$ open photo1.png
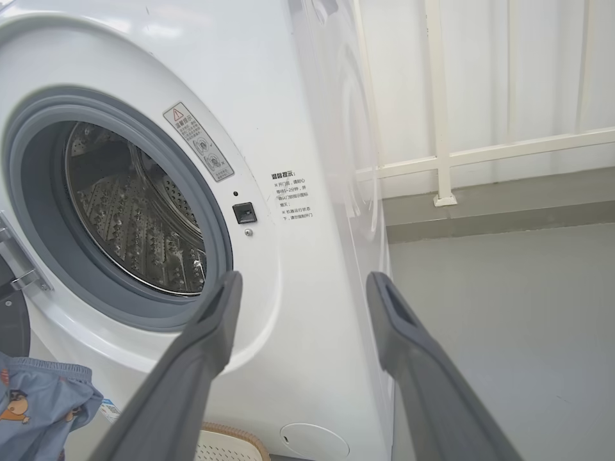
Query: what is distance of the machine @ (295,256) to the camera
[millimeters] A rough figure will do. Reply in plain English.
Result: The depth is 298 millimeters.
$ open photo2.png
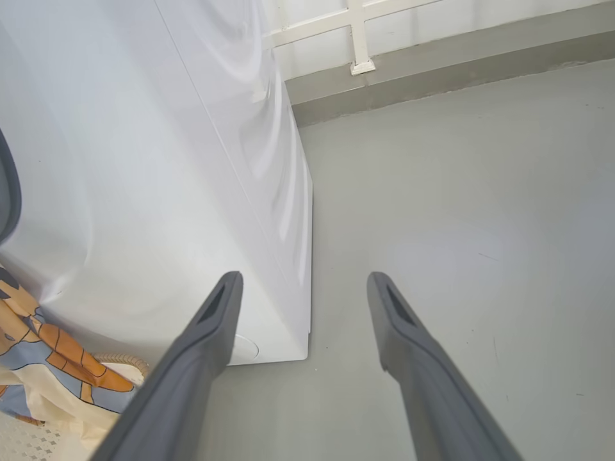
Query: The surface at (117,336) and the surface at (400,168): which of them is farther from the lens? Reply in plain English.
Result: It's the surface at (400,168).
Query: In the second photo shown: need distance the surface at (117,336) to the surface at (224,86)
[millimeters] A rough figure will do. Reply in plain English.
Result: roughly 309 millimeters
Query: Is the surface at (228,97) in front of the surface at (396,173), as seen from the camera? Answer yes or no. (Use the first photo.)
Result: Yes
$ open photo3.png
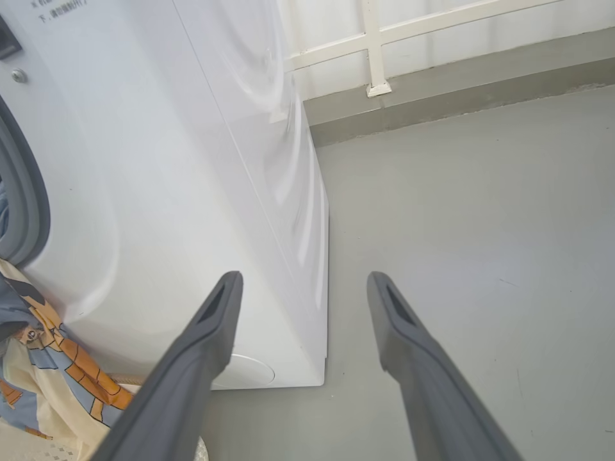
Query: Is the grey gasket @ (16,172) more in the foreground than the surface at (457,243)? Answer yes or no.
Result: Yes
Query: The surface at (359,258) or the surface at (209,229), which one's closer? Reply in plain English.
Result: Going with the surface at (209,229).
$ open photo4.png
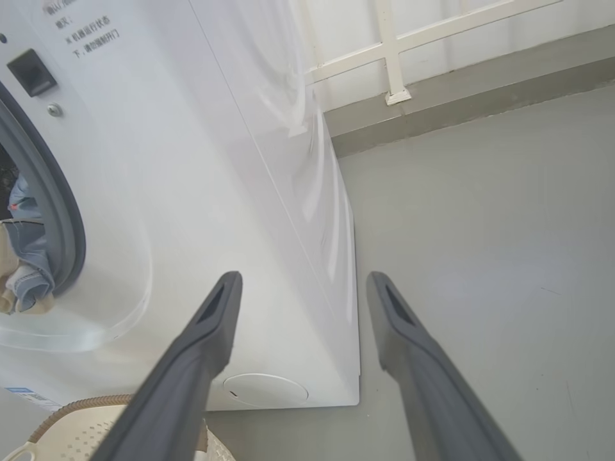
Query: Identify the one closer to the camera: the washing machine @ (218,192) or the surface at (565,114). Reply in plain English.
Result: The washing machine @ (218,192), I think.
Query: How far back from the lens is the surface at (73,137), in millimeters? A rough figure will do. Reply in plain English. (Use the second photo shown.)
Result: The depth is 179 millimeters.
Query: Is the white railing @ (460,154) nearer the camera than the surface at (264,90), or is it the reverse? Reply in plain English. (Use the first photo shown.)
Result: The surface at (264,90) is in front.
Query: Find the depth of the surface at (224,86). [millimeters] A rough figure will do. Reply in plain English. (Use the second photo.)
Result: It's about 252 millimeters away.
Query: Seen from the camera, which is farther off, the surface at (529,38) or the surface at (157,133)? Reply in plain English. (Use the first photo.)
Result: Farther: the surface at (529,38)
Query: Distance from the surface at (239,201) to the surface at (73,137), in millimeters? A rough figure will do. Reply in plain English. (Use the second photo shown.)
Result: Roughly 117 millimeters.
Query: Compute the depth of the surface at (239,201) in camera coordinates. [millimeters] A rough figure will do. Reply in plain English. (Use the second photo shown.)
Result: 251 millimeters from the camera.
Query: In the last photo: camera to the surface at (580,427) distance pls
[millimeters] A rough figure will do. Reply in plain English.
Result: Close to 306 millimeters.
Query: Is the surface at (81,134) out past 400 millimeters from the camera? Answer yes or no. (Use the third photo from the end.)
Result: No
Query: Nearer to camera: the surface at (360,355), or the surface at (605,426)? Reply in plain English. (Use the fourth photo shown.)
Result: The surface at (605,426), it seems.
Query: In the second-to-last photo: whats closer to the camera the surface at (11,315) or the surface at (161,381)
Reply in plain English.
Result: The surface at (161,381) is nearer.
